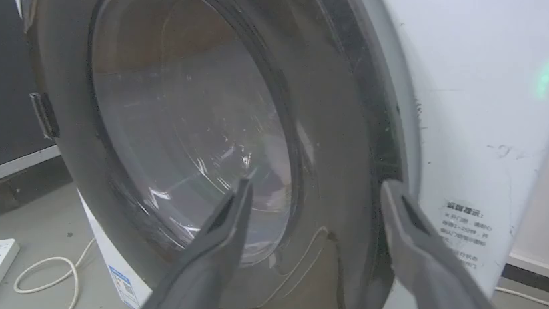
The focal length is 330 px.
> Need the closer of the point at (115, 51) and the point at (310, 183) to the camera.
point at (310, 183)
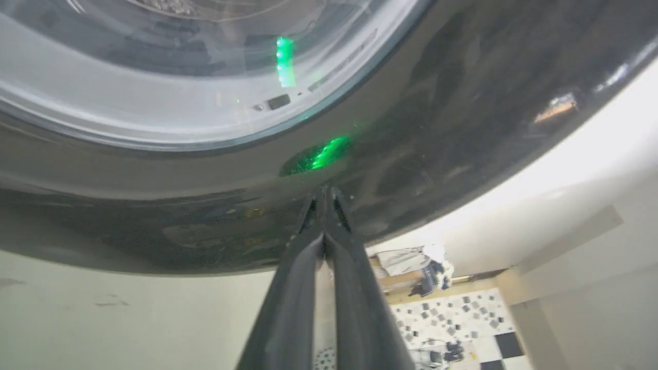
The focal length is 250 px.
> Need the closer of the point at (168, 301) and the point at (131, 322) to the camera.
point at (131, 322)
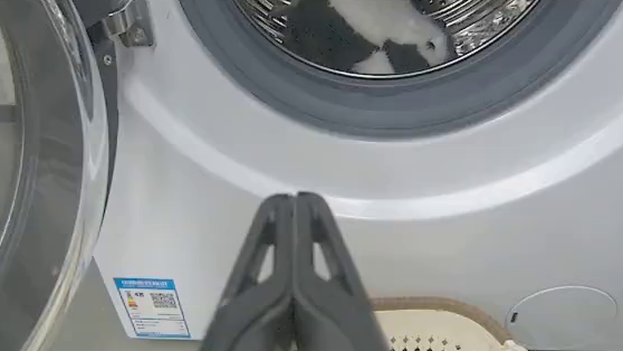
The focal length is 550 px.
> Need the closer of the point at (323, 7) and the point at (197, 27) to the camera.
point at (197, 27)
